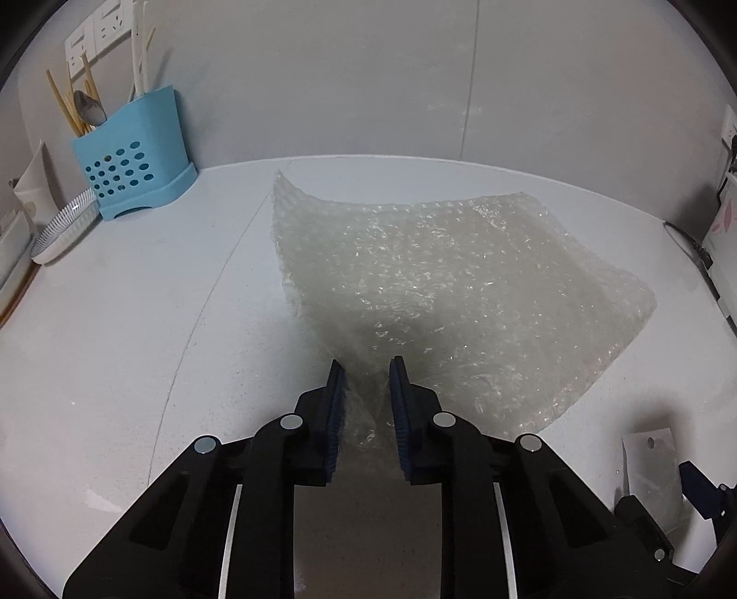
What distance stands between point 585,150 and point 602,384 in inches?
11.58

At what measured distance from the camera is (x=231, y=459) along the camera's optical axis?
68 millimetres

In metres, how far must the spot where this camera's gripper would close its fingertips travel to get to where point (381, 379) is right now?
0.008

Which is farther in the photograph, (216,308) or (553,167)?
(553,167)

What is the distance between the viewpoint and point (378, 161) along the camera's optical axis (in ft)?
0.898

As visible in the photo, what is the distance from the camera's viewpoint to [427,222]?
197 millimetres

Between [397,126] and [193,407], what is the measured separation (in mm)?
302

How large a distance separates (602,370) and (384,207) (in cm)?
19.3

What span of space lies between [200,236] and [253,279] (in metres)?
0.084

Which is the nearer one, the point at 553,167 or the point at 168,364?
the point at 168,364

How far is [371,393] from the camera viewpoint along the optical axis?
124 mm

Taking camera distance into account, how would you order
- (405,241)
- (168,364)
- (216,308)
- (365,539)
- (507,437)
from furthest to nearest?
1. (405,241)
2. (216,308)
3. (168,364)
4. (507,437)
5. (365,539)

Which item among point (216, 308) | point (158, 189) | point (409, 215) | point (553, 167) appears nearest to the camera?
point (216, 308)

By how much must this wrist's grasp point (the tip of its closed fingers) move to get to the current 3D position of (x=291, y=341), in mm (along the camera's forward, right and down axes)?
(12, -38, -15)

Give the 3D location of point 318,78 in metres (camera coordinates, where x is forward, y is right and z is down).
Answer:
(0.216, -0.047, -0.225)

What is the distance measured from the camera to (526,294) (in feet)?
0.503

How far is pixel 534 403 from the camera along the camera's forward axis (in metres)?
0.115

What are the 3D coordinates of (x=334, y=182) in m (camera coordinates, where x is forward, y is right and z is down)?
(0.247, -0.029, -0.112)

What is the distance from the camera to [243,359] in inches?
5.33

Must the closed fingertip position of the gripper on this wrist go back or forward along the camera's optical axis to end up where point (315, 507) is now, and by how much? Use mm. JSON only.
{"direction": "back", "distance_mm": 39}

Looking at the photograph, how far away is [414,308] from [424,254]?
44 millimetres

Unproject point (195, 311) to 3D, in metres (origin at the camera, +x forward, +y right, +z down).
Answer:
(0.155, -0.106, 0.005)

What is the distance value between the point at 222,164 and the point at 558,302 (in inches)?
14.78

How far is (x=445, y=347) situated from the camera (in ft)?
0.450

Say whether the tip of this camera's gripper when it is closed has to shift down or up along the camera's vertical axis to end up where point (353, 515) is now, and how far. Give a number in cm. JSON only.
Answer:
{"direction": "down", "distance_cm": 5.0}

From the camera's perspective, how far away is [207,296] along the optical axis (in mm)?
162

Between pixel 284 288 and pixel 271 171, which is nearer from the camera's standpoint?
pixel 284 288
